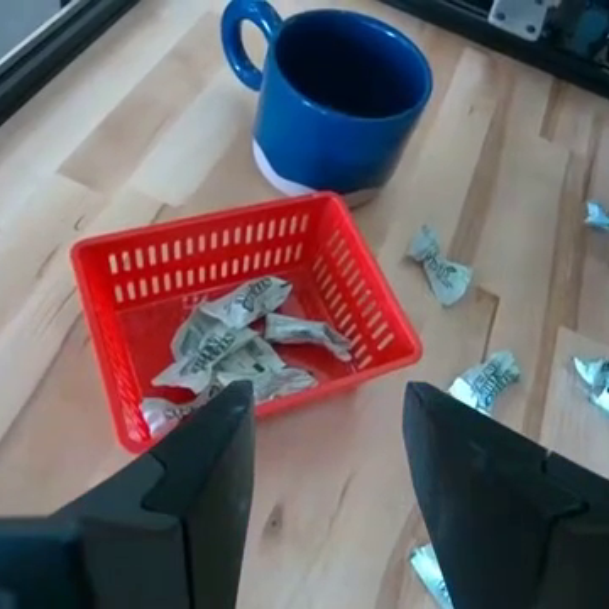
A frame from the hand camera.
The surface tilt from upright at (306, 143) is 0°.
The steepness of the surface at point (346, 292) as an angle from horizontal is 79°.
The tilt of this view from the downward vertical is 32°.
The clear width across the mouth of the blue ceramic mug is 9.4 centimetres.
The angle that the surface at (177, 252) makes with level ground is 81°.
